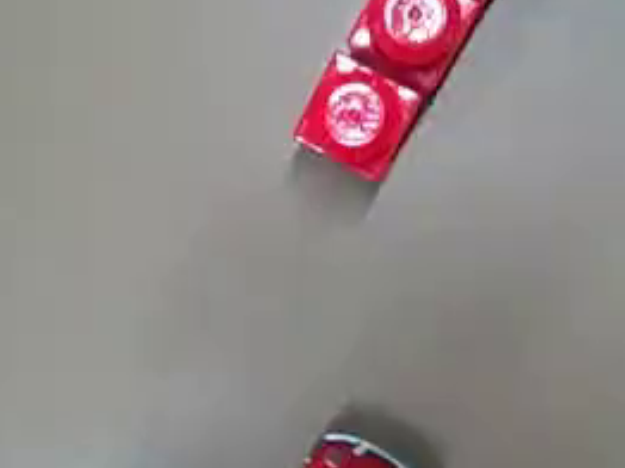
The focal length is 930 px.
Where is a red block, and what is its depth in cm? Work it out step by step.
Pixel: (356, 118)
Endpoints: (314, 95), (401, 140)
Apparent span = √((401 - 314)² + (140 - 95)²) = 98 px
Actual span ≈ 3.0 cm
Distance from the camera = focal length · actual span / apparent span = 930 · 3.0 / 98 = 28.5 cm
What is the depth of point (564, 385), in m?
0.336
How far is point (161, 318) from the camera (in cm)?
34.1
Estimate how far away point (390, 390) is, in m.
0.340
